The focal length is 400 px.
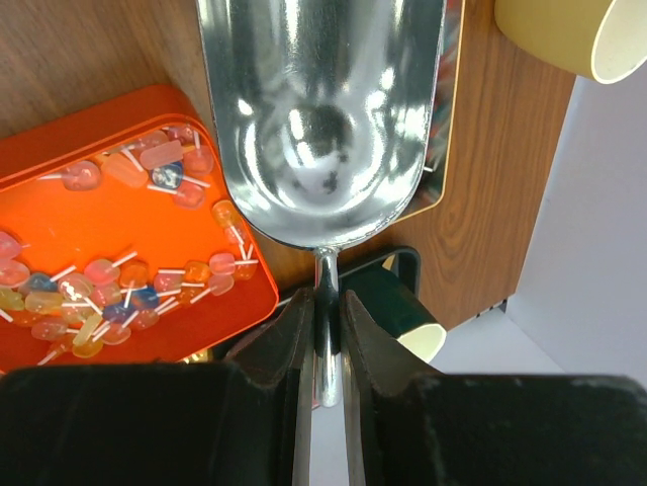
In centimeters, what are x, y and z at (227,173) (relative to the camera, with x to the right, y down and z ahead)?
(-2.9, -2.1, 10.9)

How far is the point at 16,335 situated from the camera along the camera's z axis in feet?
0.930

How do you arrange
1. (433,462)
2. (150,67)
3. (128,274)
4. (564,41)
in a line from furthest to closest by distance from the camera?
(128,274) > (564,41) > (150,67) > (433,462)

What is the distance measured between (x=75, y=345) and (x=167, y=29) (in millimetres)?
253

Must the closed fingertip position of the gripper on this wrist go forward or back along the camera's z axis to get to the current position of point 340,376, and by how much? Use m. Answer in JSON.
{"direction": "back", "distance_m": 0.019}

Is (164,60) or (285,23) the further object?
(164,60)

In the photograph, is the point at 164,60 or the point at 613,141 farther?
the point at 613,141

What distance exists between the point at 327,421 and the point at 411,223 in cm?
36.8

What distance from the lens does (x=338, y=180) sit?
0.111 metres

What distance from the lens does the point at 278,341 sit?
0.308 ft

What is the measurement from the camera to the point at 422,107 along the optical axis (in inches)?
4.22

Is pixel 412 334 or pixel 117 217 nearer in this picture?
pixel 117 217

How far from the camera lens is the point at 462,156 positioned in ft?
1.355

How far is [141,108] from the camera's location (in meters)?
0.222

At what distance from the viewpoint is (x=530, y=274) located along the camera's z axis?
630mm

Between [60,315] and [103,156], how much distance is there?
0.441ft

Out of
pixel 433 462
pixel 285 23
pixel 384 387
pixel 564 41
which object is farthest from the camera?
pixel 564 41

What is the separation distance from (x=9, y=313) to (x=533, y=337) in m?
0.718

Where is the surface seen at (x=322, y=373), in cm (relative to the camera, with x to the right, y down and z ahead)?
(-0.3, 3.9, 12.7)

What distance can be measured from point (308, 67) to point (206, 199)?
0.745ft

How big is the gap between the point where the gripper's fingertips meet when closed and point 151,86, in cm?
18.7

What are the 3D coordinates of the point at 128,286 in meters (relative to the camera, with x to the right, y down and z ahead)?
(-0.161, 0.029, 0.315)

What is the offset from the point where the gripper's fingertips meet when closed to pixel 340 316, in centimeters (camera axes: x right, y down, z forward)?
(0.4, 0.4, -2.1)

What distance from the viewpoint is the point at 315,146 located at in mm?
106

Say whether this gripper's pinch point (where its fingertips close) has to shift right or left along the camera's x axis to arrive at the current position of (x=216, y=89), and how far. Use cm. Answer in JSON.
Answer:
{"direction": "left", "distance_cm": 2.7}

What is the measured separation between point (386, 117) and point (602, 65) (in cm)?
25.5

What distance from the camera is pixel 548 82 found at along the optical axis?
0.405 metres
